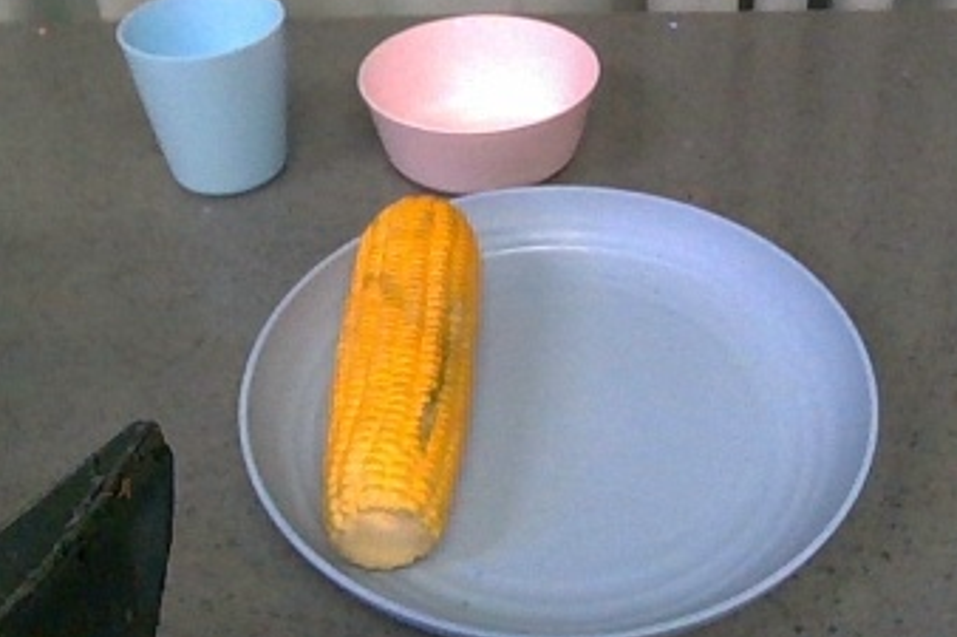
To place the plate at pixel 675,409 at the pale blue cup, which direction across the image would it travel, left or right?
Left.
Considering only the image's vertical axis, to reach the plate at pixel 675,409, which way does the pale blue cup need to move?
Down.
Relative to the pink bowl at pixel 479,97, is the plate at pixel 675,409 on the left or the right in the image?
Right.
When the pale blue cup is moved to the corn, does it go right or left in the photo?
Right.
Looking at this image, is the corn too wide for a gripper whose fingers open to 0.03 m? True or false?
True.
